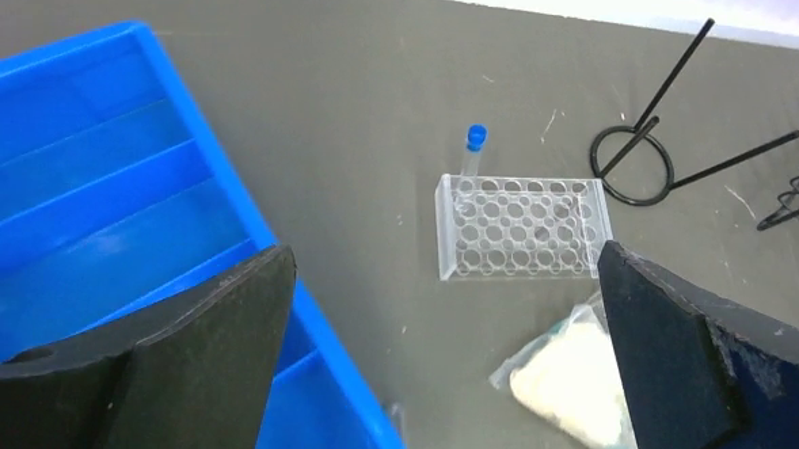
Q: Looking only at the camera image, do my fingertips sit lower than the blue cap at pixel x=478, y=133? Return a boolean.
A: True
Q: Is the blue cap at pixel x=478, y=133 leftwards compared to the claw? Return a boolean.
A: False
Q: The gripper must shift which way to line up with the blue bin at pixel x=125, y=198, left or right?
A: Left
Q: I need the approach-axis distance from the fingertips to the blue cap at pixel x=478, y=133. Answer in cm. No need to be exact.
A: 19 centimeters
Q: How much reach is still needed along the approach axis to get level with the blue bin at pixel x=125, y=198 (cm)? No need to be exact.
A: 15 centimeters
